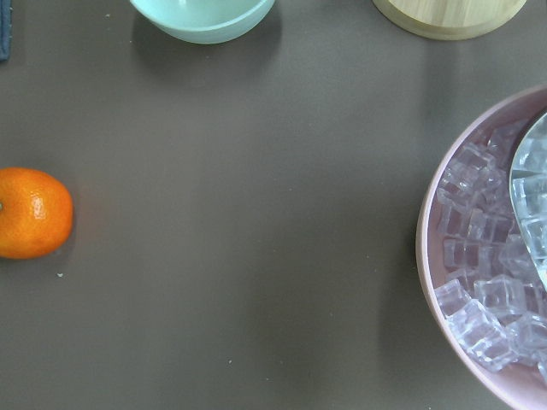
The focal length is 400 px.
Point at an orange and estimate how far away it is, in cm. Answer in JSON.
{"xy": [35, 201], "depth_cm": 30.1}
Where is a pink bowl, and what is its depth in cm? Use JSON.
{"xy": [519, 384], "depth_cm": 24.9}
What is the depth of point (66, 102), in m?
0.360
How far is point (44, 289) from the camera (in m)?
0.336
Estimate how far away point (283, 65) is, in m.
0.352
